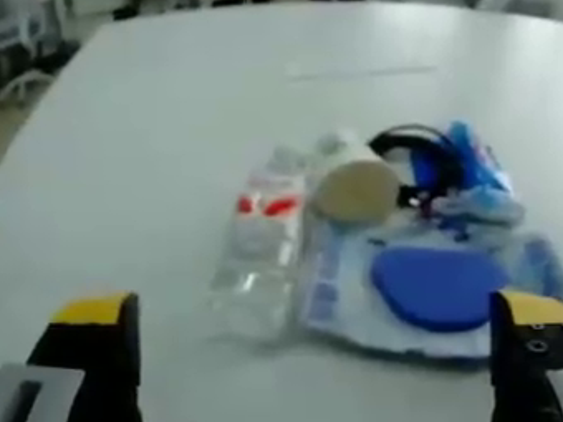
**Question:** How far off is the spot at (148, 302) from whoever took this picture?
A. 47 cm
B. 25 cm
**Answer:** B.

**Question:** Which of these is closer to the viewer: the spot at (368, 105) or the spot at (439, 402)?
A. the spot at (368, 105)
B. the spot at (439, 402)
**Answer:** B.

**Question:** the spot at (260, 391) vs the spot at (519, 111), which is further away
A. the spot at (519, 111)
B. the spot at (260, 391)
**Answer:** A.

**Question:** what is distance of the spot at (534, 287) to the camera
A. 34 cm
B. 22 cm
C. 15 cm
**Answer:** B.

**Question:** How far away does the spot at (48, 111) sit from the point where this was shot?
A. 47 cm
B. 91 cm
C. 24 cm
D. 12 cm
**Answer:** A.

